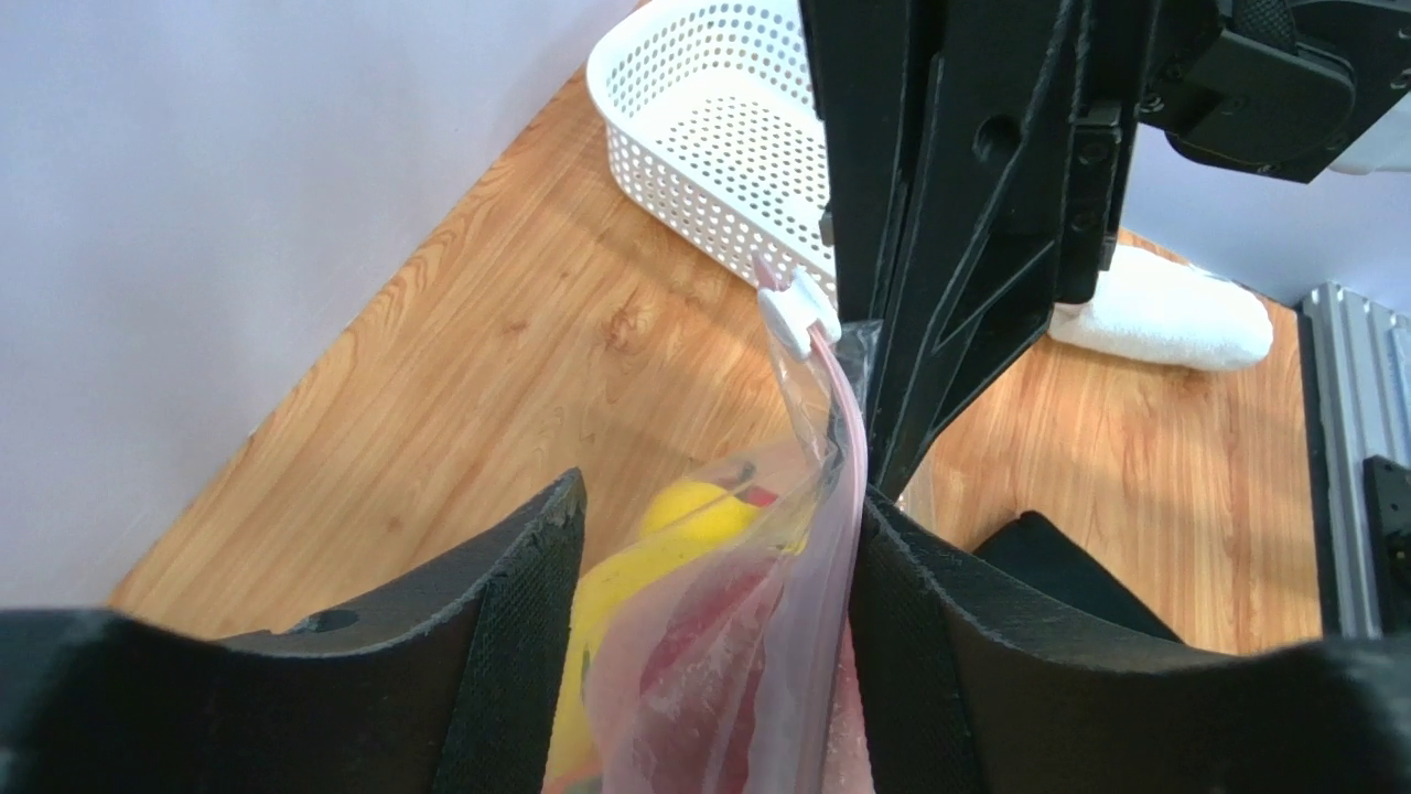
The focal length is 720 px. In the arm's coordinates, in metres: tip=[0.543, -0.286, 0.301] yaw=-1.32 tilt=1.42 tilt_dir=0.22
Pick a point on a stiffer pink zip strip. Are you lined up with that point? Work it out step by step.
Stiffer pink zip strip: pixel (854, 426)
Going straight down, the gripper lands at: (618, 703)
Error right in the picture ≈ 0.025 m
Error up in the picture ≈ 0.008 m
Picture right, in the arm's axes = (cos(yaw), sin(yaw)) = (cos(-1.32), sin(-1.32)) = (0.248, -0.969)
Picture up, in the arm's axes = (-sin(yaw), cos(yaw)) = (0.969, 0.248)
Move = error right × picture right + error up × picture up = 0.025 × (0.248, -0.969) + 0.008 × (0.969, 0.248) = (0.014, -0.022) m
New position = tip + move = (0.543, -0.286) + (0.014, -0.022) = (0.557, -0.308) m
Distance to move = √(0.014² + (-0.022)²) = 0.026 m
Lined up (within 0.02 m)? 0.026 ≥ 0.02, so no
